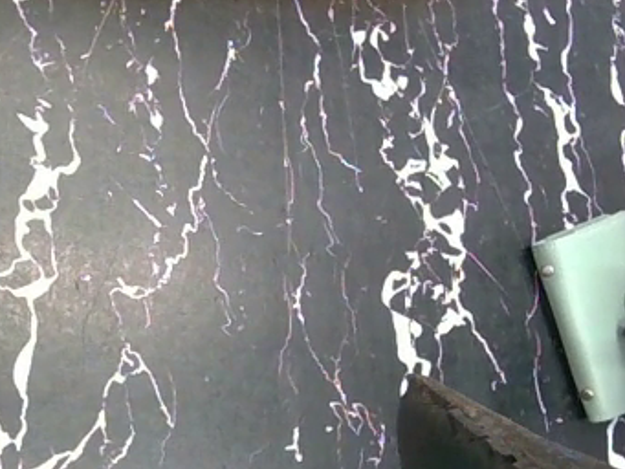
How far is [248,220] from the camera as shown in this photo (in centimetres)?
37.8

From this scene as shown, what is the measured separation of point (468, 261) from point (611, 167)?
0.135 meters

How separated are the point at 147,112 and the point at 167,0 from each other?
2.30 inches

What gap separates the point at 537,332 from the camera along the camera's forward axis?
0.465 m

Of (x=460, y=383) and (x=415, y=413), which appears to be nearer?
(x=415, y=413)

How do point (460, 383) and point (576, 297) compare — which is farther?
point (576, 297)

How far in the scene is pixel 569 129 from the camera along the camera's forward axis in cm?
51.1

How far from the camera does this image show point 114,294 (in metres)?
0.335

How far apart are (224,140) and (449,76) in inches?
5.96

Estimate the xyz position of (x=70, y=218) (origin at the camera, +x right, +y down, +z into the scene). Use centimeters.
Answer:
(-10.4, -0.7, 33.1)

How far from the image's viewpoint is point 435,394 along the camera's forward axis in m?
0.134

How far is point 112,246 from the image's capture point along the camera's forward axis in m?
0.339

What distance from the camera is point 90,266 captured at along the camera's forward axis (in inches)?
13.05

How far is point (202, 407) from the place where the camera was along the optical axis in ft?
1.136

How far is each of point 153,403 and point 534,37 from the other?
32.6 cm

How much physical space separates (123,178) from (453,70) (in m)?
0.212

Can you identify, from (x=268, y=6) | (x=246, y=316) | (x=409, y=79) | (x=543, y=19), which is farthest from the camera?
(x=543, y=19)

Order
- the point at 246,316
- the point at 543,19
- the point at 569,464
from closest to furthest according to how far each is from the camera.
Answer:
the point at 569,464
the point at 246,316
the point at 543,19

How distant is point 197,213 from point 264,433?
4.16 inches

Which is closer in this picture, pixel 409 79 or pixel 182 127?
pixel 182 127

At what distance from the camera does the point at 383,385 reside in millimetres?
402

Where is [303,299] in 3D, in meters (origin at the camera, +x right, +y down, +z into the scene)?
(-0.006, 0.032, 0.387)

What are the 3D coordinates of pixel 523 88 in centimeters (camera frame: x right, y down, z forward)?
(12.0, -8.4, 49.7)
